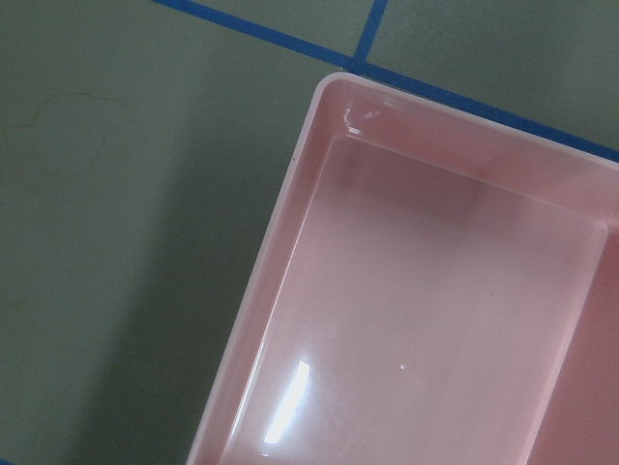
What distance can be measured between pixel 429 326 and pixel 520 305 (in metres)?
0.070

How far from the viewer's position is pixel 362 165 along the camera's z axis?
1.119ft

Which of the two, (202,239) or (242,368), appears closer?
(242,368)

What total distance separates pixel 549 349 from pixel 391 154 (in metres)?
0.188

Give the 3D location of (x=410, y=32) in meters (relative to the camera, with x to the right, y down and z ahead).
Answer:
(0.076, -0.151, 0.341)

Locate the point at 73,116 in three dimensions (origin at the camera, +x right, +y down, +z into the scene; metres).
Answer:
(-0.189, -0.091, 0.355)

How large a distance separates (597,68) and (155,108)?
339 millimetres

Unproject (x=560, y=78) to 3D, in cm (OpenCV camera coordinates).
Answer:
(18.8, -11.4, 33.6)

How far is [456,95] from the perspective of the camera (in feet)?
1.115

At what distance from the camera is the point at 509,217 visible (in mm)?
336

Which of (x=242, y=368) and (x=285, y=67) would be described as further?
(x=285, y=67)

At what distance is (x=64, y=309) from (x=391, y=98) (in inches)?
11.71

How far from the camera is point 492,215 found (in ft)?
1.103

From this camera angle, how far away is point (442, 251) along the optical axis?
33.8 centimetres

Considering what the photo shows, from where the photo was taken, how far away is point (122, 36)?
0.353 metres

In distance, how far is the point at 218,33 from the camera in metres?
0.349

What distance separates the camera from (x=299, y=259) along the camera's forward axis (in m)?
0.344

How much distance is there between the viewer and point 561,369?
334mm

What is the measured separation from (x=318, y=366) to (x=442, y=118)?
0.664 feet

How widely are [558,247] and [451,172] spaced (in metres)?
0.097

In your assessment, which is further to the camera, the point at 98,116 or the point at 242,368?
the point at 98,116
